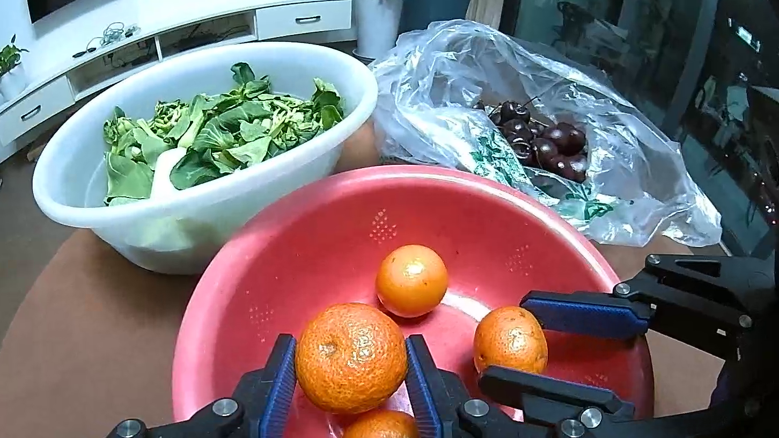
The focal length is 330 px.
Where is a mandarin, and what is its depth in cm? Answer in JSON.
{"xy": [349, 356], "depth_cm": 10.0}
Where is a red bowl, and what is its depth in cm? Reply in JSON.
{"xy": [313, 252], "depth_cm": 15.2}
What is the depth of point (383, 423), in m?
0.112
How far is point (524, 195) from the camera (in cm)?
15.6
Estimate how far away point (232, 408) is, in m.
0.075
